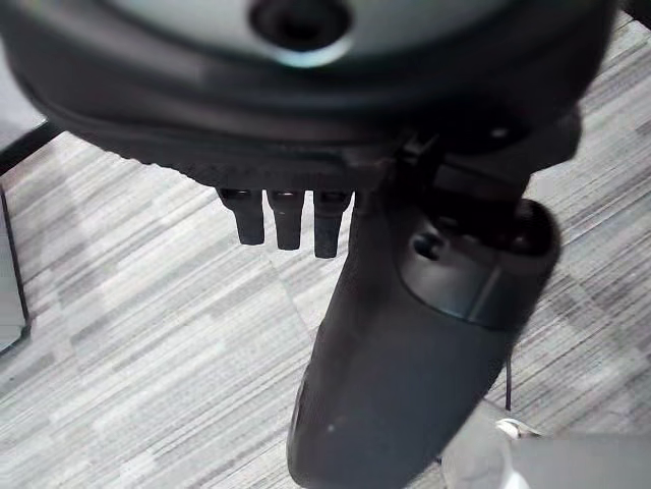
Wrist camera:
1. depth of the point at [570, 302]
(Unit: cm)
58.5 cm from the camera.
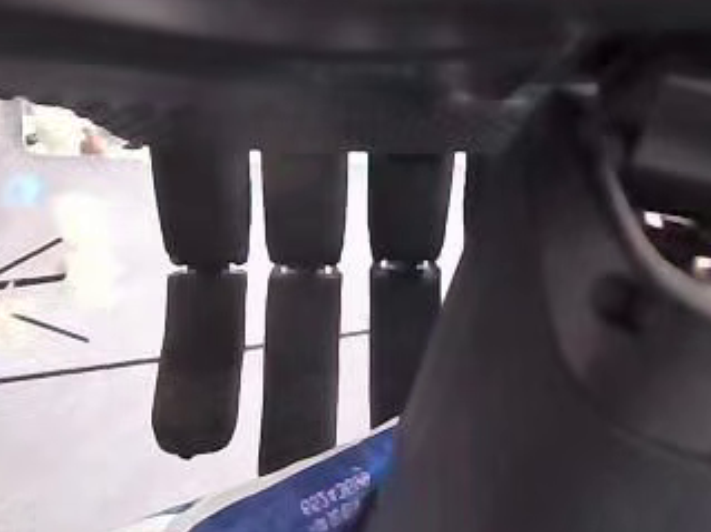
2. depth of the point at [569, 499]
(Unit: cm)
5.7 cm from the camera.
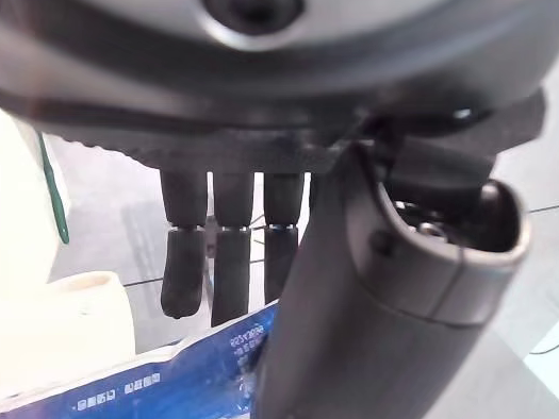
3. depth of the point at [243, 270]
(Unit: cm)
15.4 cm from the camera.
